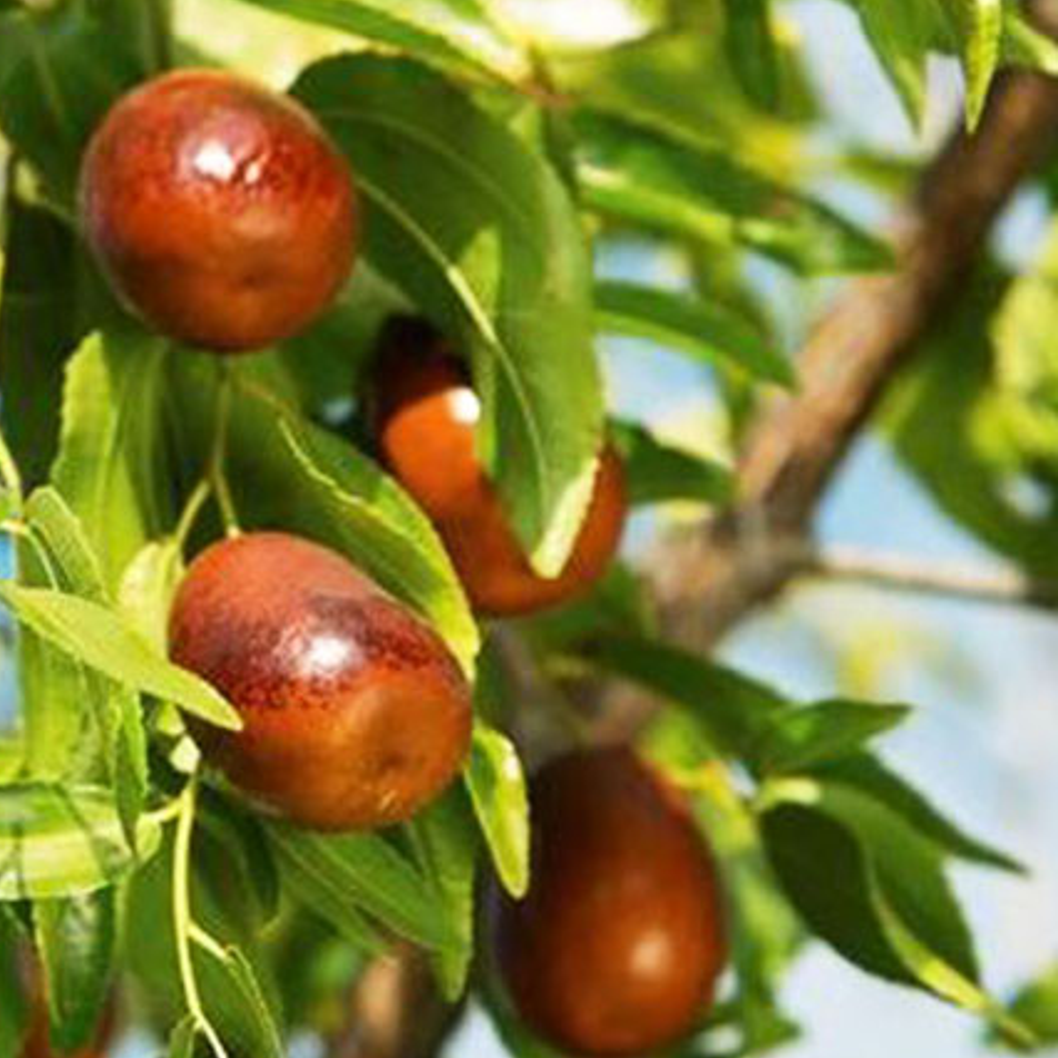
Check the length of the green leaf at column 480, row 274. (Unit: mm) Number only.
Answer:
53
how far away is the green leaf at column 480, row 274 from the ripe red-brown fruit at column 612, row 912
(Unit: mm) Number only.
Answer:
77
